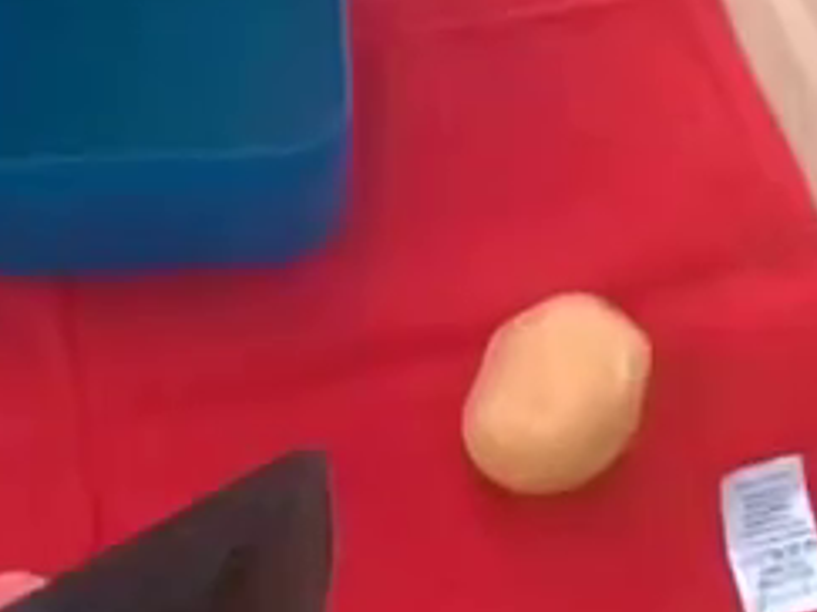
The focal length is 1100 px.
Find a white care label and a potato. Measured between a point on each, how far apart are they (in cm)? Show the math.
White care label: pixel (774, 539), depth ≈ 29.0 cm
Potato: pixel (563, 371), depth ≈ 27.4 cm
Difference across the image ≈ 7.2 cm
Depth difference = 29.0 − 27.4 = 1.6 cm
Straight-line distance = √(difference across the image² + depth difference²) = √(7.2² + 1.6²) = 7.4 cm
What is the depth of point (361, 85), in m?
0.347
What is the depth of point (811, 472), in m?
0.301
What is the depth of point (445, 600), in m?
0.280
